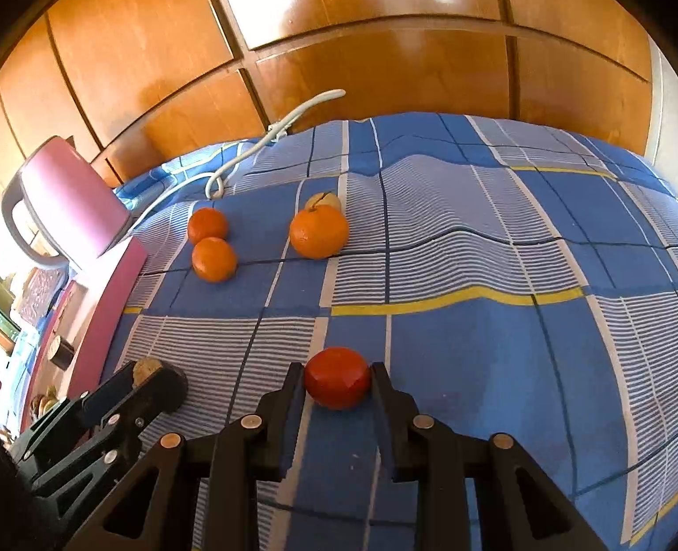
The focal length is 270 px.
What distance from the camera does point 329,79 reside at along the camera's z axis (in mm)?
317

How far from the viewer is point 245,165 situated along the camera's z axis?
0.347 m

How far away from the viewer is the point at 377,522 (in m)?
0.074

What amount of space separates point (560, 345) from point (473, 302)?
57 mm

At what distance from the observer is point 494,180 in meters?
0.207

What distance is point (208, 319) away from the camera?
17.5 centimetres

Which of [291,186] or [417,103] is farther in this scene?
[417,103]

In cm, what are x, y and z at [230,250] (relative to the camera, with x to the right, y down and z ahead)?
(-8.2, -2.0, 19.3)

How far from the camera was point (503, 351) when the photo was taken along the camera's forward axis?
0.113 m

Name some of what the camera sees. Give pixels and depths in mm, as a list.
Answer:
- red tomato-like fruit [338, 383]: 103 mm

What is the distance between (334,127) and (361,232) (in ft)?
0.714

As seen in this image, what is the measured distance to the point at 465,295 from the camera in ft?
0.449

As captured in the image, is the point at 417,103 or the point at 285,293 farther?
the point at 417,103

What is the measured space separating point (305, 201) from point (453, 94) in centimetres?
29.4

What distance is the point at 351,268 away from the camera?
0.177 m

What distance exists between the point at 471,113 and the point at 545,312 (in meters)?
0.349

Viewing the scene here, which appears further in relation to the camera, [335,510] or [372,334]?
[372,334]

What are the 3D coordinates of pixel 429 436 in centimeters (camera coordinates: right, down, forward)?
(2.7, 4.7, 6.6)
